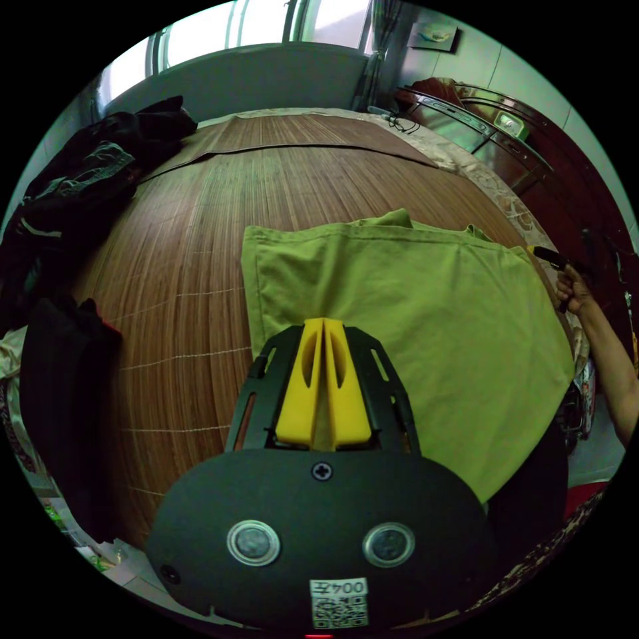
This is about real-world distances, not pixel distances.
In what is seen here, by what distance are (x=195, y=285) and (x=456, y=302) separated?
0.367 m

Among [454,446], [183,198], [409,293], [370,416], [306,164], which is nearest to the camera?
[370,416]

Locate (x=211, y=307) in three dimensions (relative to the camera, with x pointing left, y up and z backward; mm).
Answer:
(132, 21, -204)

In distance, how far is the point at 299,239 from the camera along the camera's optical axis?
22.6cm

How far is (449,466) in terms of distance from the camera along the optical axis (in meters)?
0.144

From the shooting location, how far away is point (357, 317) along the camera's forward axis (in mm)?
202

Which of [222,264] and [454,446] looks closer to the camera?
[454,446]

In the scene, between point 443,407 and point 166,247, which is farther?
point 166,247

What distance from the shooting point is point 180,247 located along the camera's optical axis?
233 millimetres

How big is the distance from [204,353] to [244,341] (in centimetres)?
4.9

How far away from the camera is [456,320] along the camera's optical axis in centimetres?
22.1

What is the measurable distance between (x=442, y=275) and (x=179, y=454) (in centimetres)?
42.0

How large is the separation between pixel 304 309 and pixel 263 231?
0.123 m

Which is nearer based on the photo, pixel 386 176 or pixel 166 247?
pixel 166 247

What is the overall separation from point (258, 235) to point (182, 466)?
288 millimetres

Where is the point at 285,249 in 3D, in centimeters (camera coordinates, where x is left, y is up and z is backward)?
(4.2, 9.1, -21.4)

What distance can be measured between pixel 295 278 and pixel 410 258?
0.177 m

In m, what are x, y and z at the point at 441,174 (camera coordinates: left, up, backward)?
(-0.460, 0.571, -0.484)

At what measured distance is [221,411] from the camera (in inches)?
6.44

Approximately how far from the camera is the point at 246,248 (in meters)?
0.207

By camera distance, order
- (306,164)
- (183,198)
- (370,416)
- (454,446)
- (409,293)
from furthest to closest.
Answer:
(306,164)
(183,198)
(409,293)
(454,446)
(370,416)

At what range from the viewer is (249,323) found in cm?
18.0

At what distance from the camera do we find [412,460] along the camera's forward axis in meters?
0.046
